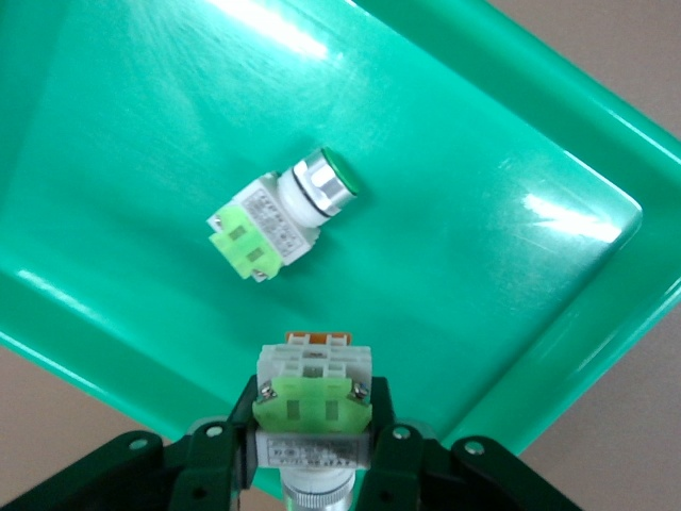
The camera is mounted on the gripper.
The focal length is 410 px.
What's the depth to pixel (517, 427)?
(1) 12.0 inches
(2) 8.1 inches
2
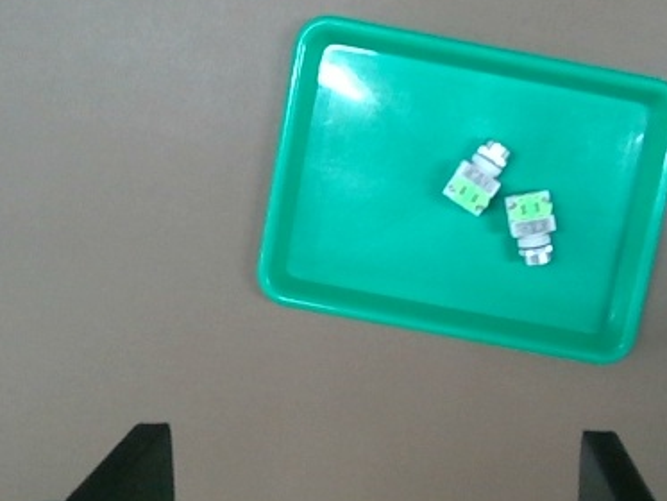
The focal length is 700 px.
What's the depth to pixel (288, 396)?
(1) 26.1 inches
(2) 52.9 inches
1
